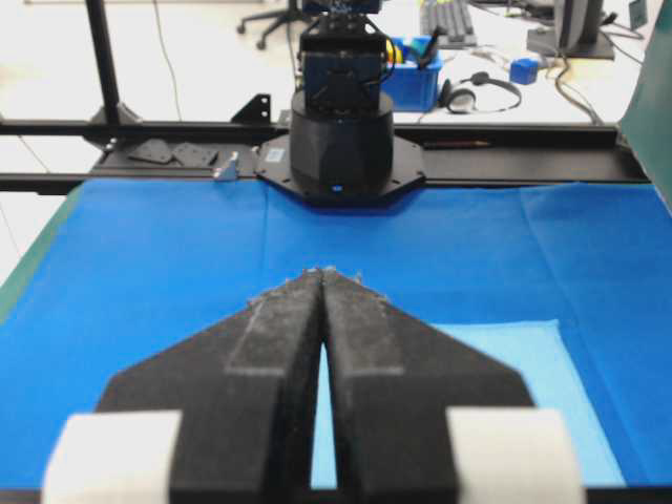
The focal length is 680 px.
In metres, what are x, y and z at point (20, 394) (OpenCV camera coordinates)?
(-0.233, 0.099, 0.510)

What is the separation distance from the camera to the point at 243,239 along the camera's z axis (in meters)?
0.706

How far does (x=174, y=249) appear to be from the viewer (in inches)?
27.13

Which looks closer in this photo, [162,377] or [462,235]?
[162,377]

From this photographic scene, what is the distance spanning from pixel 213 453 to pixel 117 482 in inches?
0.44

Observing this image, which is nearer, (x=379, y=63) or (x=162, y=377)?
(x=162, y=377)

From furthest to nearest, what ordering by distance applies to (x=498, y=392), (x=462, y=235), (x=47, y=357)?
(x=462, y=235), (x=47, y=357), (x=498, y=392)

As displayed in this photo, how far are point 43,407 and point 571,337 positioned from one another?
22.17 inches

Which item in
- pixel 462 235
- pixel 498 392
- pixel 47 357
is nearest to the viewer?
pixel 498 392

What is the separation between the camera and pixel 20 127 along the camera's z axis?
3.019ft

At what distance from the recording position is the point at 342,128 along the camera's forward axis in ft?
2.360

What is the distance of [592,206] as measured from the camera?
78.7cm

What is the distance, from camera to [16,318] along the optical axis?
0.587m

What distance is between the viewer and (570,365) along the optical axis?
21.65 inches

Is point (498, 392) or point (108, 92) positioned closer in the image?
point (498, 392)

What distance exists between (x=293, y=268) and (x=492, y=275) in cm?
19.4

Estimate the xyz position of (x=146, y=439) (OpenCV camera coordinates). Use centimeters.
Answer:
(-2.1, 2.0, 7.7)

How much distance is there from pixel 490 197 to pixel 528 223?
6.6cm

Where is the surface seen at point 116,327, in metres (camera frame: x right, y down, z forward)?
(-0.185, 0.056, 0.586)

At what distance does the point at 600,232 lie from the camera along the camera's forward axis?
739mm

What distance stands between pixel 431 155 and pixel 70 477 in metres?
0.833

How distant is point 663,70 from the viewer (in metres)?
0.675

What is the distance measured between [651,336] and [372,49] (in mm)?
370
